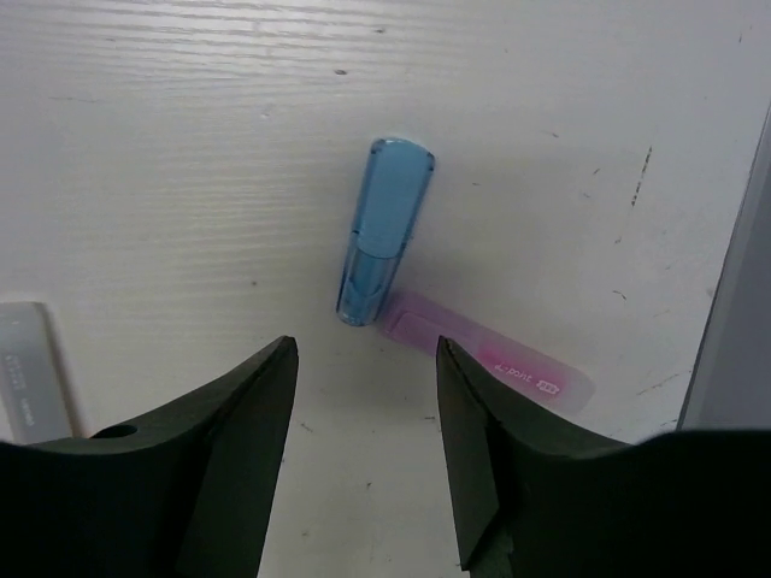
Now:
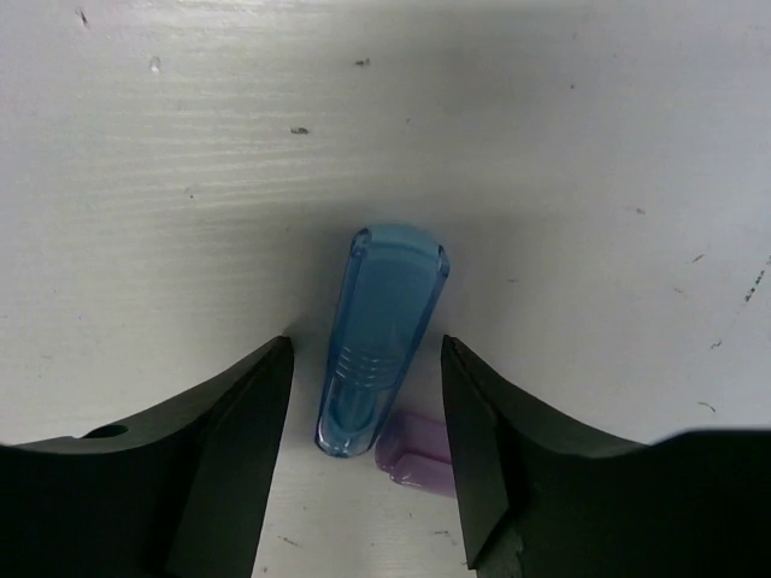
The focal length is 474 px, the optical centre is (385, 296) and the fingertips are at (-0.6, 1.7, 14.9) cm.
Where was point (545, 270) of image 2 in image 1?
[497, 177]
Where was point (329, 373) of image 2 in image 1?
[351, 249]
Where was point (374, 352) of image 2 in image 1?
[383, 229]
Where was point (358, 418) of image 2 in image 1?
[371, 283]
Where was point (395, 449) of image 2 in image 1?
[397, 314]
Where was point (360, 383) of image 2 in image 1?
[373, 254]
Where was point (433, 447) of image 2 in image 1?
[424, 312]
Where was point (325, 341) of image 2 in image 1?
[347, 231]
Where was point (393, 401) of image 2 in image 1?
[396, 270]
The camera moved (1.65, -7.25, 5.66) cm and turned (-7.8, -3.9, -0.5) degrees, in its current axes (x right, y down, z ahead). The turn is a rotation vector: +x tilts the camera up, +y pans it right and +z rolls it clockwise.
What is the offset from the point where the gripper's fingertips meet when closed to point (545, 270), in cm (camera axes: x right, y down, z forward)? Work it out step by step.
Same point in image 1: (497, 177)
Lens distortion: small
With the camera's turn undone = (497, 177) rotated by (7.8, 3.9, 0.5) degrees = (539, 104)
Shift in y = 104 - 270 = -166 px
Pixels from centre = 104 - 296 = -192 px
Depth = (focal length × move down - pixels from centre × move ahead) / shift = (474 × (-7.25) - (-192) × 5.66) / (-166) = (-3436.5 - (-1086.72)) / (-166) = -2349.78 / (-166) = 14.2 cm
Right of the camera = (x - centre x) × depth / focal length = (545 - 385) × 14.2 / 474 = 4.8 cm
Down from the camera = (y - centre y) × depth / focal length = (270 - 296) × 14.2 / 474 = -0.8 cm
From the fingertips = (right, down, depth) - fingertips = (4.8, -0.8, 14.2) - (-0.6, 1.7, 14.9) = (5.4, -2.5, -0.7) cm
Between the fingers? no
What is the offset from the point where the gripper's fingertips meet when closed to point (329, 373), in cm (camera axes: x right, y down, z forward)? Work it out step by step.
Same point in image 1: (351, 249)
Lens distortion: small
With the camera's turn undone = (351, 249) rotated by (7.8, 3.9, 0.5) degrees = (384, 183)
Shift in y = 183 - 373 = -190 px
Pixels from centre = 183 - 296 = -113 px
Depth = (focal length × move down - pixels from centre × move ahead) / shift = (474 × (-7.25) - (-113) × 5.66) / (-190) = (-3436.5 - (-639.58)) / (-190) = -2796.92 / (-190) = 14.7 cm
Right of the camera = (x - centre x) × depth / focal length = (329 - 385) × 14.7 / 474 = -1.7 cm
Down from the camera = (y - centre y) × depth / focal length = (373 - 296) × 14.7 / 474 = 2.4 cm
From the fingertips = (right, down, depth) - fingertips = (-1.7, 2.4, 14.7) - (-0.6, 1.7, 14.9) = (-1.1, 0.7, -0.2) cm
Between the fingers? yes
